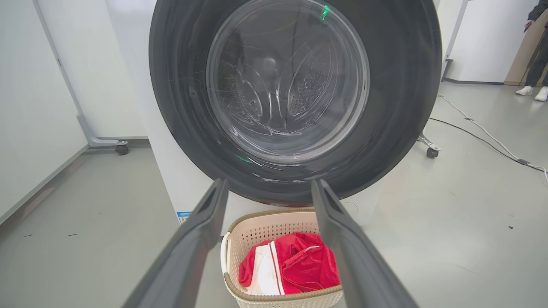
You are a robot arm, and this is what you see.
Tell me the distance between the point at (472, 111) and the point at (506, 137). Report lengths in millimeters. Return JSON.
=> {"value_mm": 587}
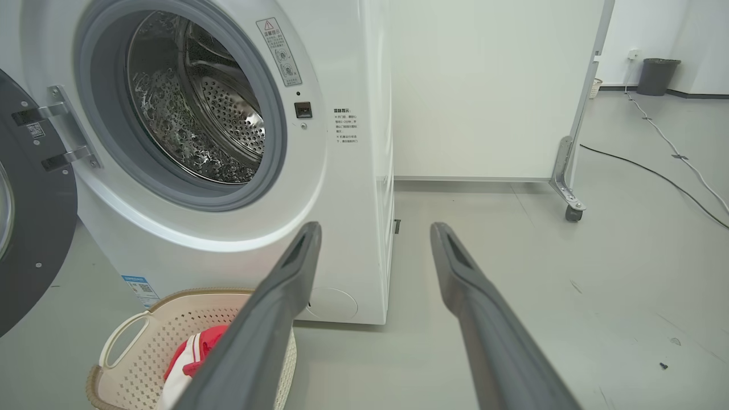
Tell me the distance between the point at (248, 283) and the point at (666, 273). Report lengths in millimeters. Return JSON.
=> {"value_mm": 978}
